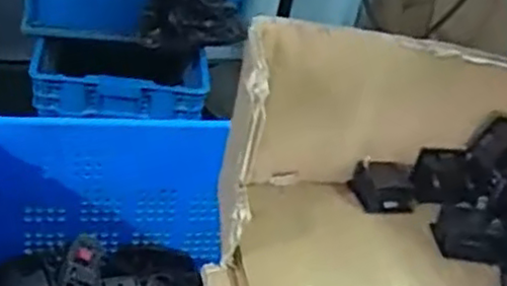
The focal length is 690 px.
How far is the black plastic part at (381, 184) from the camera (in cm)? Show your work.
Edge pixels: (347, 187), (414, 187)
True size: about 5.4 cm
Size in the image = 414 - 347 = 67 px
Depth = focal length * true size / size in the image = 690 * 5.4 / 67 = 55.6 cm
